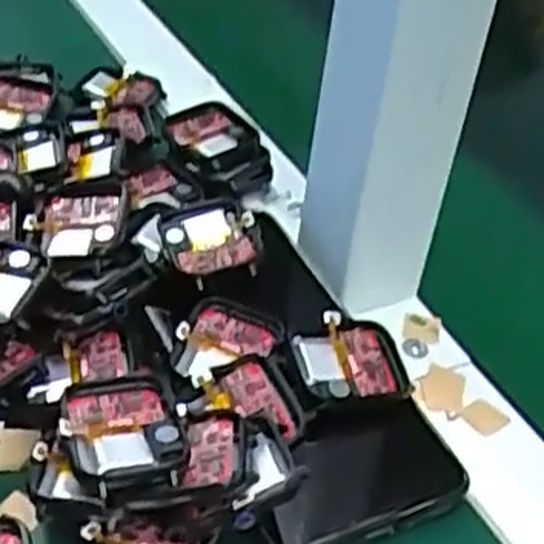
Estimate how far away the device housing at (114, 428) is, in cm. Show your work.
Edge pixels: (58, 433), (183, 434)
Actual span: about 4.0 cm
Span in pixels = sqrt((183 - 58)^2 + (434 - 433)^2) = 125 px
Focal length: about 950 px
Depth = focal length * actual span / span in pixels = 950 * 4.0 / 125 = 30.4 cm
